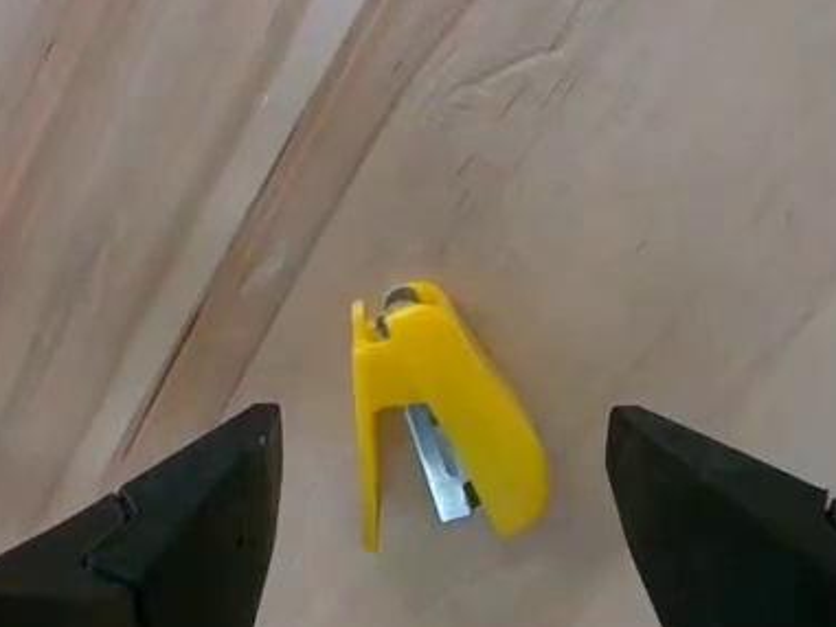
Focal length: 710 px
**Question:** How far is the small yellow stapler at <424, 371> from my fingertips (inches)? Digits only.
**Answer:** 0.5

